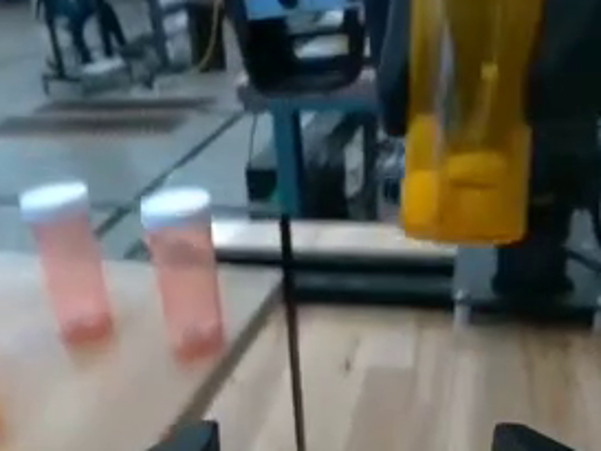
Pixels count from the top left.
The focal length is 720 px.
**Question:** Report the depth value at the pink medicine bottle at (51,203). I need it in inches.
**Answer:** Around 11.2 in

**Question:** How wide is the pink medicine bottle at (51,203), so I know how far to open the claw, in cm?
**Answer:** Around 2.3 cm

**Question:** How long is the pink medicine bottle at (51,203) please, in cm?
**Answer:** Around 6.6 cm

